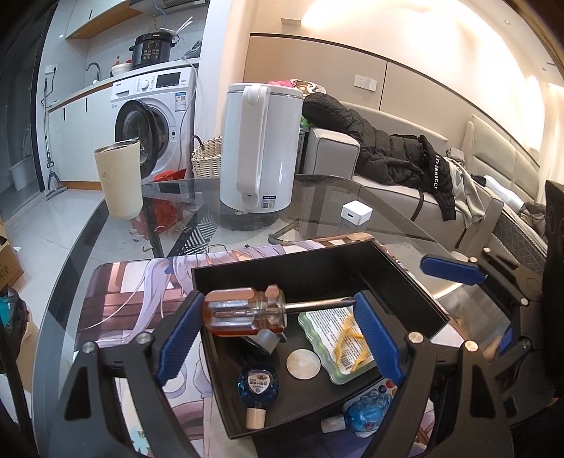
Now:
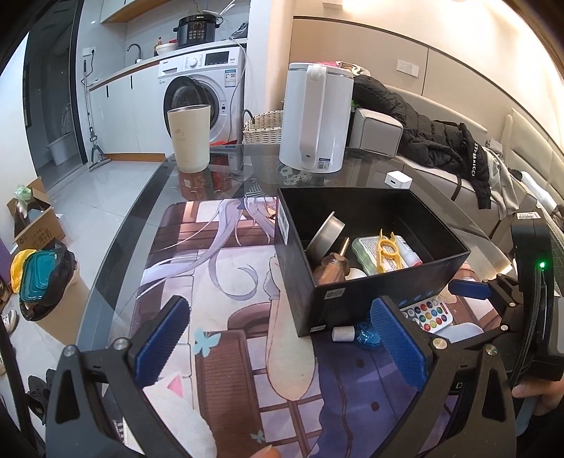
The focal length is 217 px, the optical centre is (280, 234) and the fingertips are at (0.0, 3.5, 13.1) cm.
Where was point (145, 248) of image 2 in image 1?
[75, 322]
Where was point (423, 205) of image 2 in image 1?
[386, 259]
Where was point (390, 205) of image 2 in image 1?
[344, 260]
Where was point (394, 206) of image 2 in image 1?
[350, 260]
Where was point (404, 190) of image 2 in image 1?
[363, 239]
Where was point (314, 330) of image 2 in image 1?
[252, 432]
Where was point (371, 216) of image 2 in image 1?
[319, 279]
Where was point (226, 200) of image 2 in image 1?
[153, 261]
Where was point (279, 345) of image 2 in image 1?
[218, 449]
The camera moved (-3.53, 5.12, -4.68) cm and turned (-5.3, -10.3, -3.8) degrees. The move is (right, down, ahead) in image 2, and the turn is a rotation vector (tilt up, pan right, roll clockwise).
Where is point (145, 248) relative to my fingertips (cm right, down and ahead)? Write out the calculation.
Same point in image 1: (75, 322)
Lens distortion: too large to triangulate
Estimated depth: about 22.9 cm
Right of the camera: about -16.7 cm
Down from the camera: about 1.7 cm
From the fingertips = (right, down, depth) - fingertips = (-16.7, 1.7, 22.9) - (0.0, 3.5, 13.1) = (-16.7, -1.8, 9.8) cm
Would the fingertips close on that exact spot? no
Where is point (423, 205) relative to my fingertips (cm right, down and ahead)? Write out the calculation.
Same point in image 1: (386, 259)
Lens distortion: too large to triangulate
Estimated depth: about 21.5 cm
Right of the camera: about 17.0 cm
Down from the camera: about -3.4 cm
From the fingertips = (right, down, depth) - fingertips = (17.0, -3.4, 21.5) - (0.0, 3.5, 13.1) = (17.0, -6.9, 8.4) cm
Would the fingertips close on that exact spot? no
